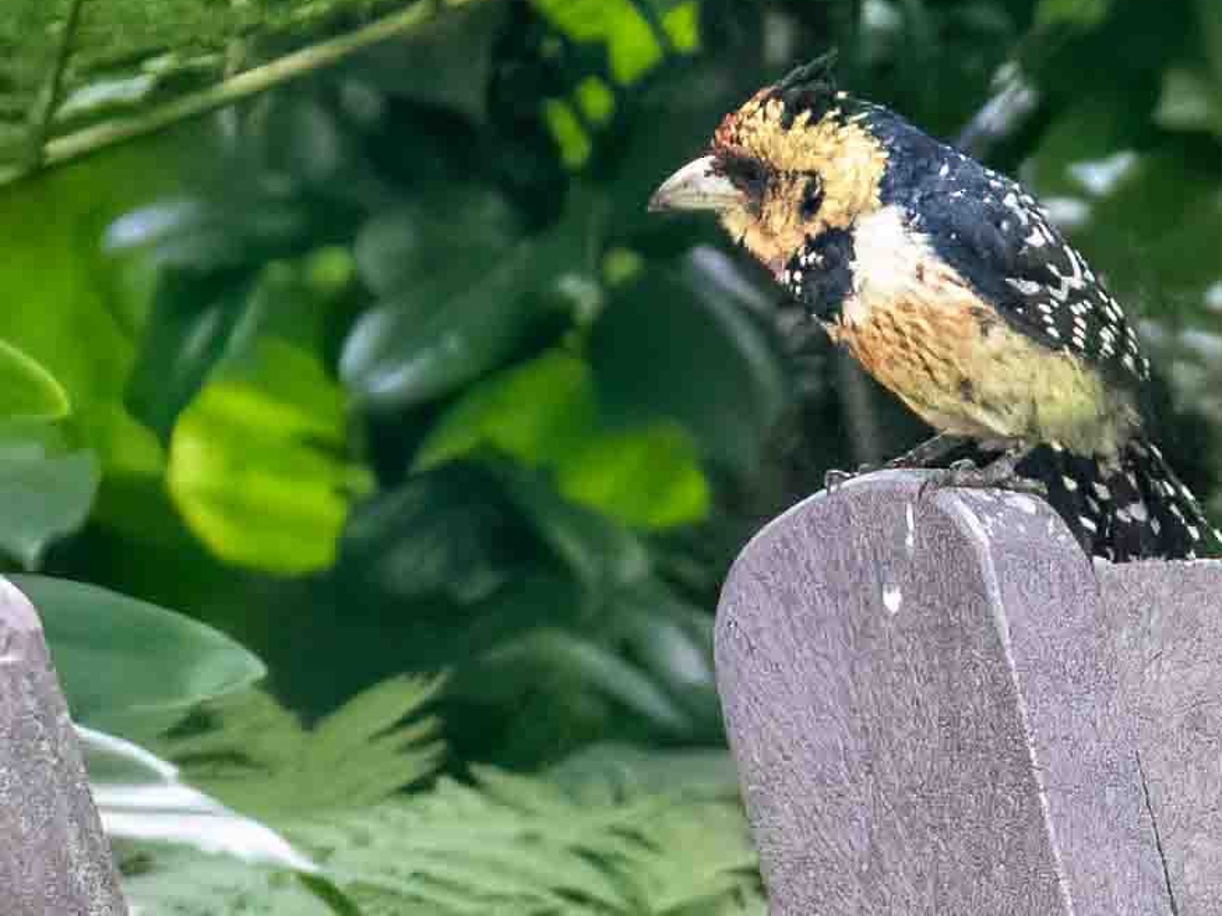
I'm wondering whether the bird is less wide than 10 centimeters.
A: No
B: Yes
B
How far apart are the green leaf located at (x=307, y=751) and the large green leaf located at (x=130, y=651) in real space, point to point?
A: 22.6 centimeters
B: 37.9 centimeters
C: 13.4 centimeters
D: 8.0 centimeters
C
